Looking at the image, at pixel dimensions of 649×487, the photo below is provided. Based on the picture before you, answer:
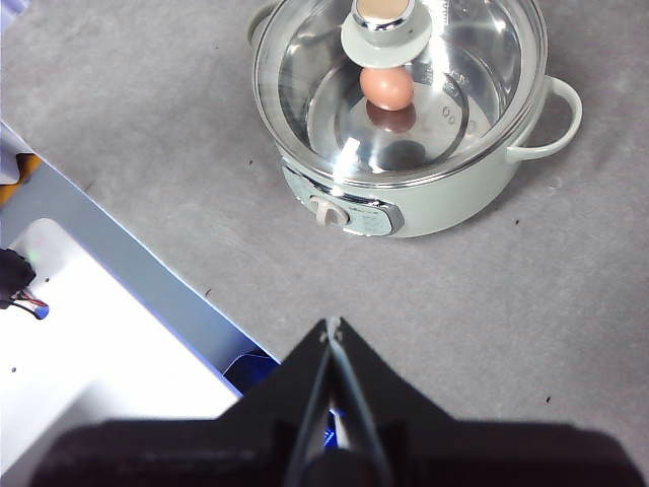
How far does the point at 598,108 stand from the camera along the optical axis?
18.73 inches

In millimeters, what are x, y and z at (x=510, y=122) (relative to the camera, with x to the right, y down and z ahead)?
(133, -90, 344)

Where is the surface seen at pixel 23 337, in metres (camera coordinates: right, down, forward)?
(-0.344, 0.106, 0.511)

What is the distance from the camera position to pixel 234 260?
50.2cm

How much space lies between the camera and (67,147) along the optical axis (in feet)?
1.96

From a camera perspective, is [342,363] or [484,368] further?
[484,368]

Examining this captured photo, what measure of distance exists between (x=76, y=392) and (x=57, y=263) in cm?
15.4

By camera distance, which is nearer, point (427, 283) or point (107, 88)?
point (427, 283)

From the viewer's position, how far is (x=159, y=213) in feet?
1.77

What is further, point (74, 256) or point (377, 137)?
point (74, 256)

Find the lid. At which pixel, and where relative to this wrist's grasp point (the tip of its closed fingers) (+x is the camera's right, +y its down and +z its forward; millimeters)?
(487, 61), offset (146, -196, 299)

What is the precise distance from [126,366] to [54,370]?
3.32 inches

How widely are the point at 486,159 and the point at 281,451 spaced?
320 millimetres

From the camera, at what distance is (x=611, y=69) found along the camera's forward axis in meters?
0.49

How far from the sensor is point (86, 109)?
612mm

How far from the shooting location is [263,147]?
1.775 ft

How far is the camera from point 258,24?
470mm

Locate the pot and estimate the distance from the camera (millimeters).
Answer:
(446, 203), 381 millimeters

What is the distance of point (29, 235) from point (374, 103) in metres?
0.44
